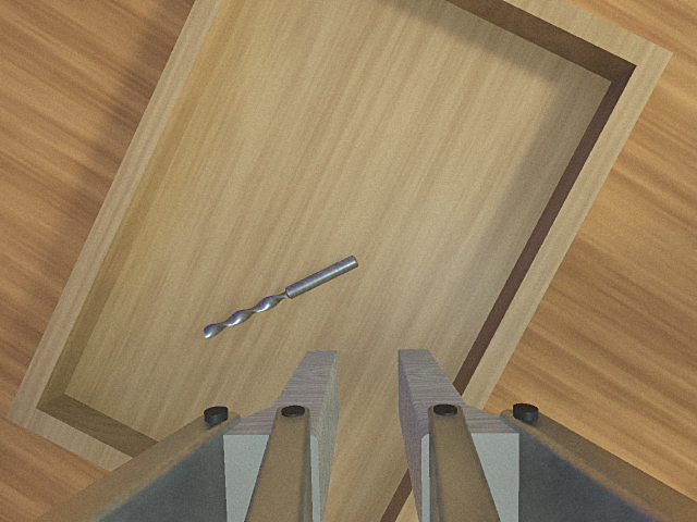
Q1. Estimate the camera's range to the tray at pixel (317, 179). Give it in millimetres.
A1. 153 millimetres from the camera.

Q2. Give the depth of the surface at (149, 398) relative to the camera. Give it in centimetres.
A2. Somewhere near 16.0 centimetres.

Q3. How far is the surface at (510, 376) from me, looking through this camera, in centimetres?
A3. It's roughly 15.6 centimetres from the lens.

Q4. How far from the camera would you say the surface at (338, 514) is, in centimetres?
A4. Roughly 15.9 centimetres from the viewpoint.

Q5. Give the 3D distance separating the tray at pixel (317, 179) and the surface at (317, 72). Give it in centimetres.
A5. The distance is about 3.6 centimetres.

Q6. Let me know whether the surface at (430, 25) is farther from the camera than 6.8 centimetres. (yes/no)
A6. yes

